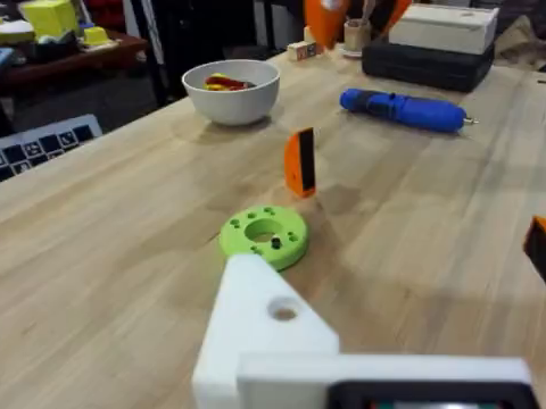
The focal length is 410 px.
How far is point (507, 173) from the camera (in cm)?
54.8
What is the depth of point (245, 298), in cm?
13.3
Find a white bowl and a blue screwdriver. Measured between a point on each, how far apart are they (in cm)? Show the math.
White bowl: at (231, 107), depth ≈ 60.7 cm
Blue screwdriver: at (438, 115), depth ≈ 61.8 cm
Difference across the image ≈ 30.6 cm
Depth difference = 61.8 - 60.7 = 1.1 cm
Straight-line distance = √(difference across the image² + depth difference²) = √(30.6² + 1.1²) = 30.6 cm
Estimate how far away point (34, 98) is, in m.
3.074
